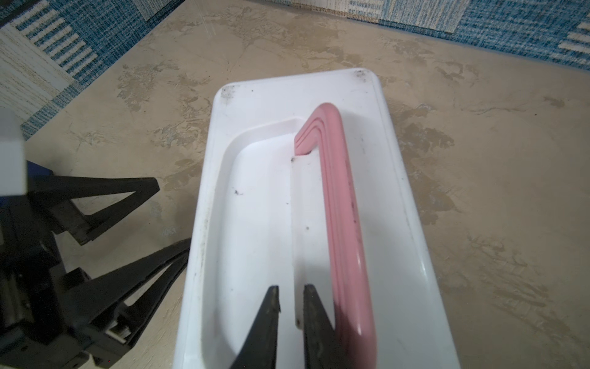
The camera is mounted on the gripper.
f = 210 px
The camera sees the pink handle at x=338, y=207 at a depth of 3.4 in.
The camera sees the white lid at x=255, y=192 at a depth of 5.7 in.
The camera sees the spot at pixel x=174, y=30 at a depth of 18.1 in.
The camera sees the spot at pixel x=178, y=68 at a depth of 15.9 in.
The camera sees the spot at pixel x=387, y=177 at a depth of 5.1 in.
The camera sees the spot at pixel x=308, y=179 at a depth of 5.4 in.
